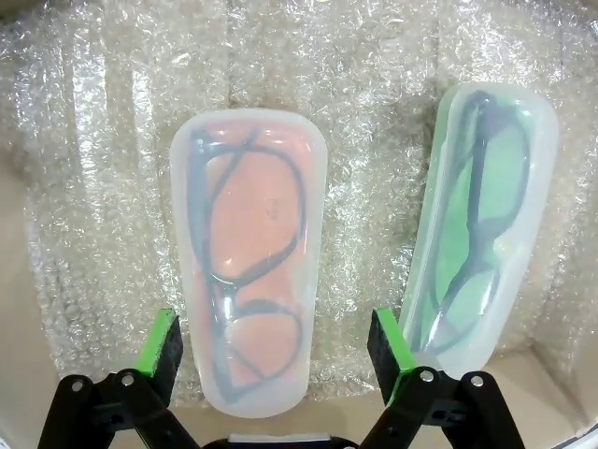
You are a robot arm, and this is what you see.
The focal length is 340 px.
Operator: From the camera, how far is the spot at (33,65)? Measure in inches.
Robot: 4.4 inches
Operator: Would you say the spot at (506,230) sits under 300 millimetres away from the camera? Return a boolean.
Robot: true
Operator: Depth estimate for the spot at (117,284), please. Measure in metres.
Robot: 0.167 metres
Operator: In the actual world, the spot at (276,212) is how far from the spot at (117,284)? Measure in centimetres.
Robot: 9.9 centimetres
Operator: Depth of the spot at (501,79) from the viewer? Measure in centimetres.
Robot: 12.6 centimetres
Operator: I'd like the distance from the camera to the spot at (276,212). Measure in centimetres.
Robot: 15.2 centimetres
